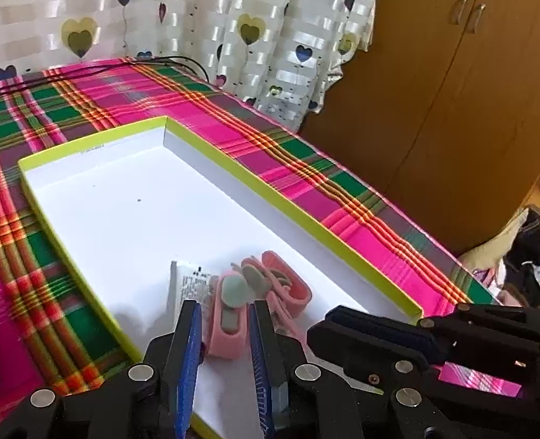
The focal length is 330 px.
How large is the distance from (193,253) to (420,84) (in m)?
0.92

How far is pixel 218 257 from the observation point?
22.8cm

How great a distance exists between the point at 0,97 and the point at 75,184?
0.863ft

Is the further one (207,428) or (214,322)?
(214,322)

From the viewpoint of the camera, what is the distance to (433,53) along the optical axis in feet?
2.59

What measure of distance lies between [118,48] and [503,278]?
1215 millimetres

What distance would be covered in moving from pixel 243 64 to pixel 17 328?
755 millimetres

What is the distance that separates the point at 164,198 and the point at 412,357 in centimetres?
21.4

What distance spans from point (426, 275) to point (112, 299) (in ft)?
0.89

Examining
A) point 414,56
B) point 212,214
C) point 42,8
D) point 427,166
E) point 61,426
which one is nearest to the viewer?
point 61,426

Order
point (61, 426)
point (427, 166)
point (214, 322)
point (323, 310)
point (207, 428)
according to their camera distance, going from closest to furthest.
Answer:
point (61, 426) < point (207, 428) < point (214, 322) < point (323, 310) < point (427, 166)

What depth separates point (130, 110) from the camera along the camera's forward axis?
0.35 metres

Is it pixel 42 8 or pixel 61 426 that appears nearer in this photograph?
pixel 61 426

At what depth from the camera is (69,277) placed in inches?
7.01

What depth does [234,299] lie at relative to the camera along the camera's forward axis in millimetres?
178

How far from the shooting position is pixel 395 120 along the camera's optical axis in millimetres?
956

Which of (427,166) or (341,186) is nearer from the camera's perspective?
(341,186)

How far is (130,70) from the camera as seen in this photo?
0.46 meters

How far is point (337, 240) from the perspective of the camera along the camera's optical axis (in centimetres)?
23.0

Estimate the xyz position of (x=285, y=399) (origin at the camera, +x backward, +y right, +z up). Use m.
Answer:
(-0.075, 0.005, -0.046)

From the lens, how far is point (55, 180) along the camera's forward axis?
0.734ft

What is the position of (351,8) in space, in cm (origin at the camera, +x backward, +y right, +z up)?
(-76.3, 24.9, 59.0)

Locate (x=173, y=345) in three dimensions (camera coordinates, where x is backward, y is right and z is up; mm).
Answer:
(-91, -29, -38)
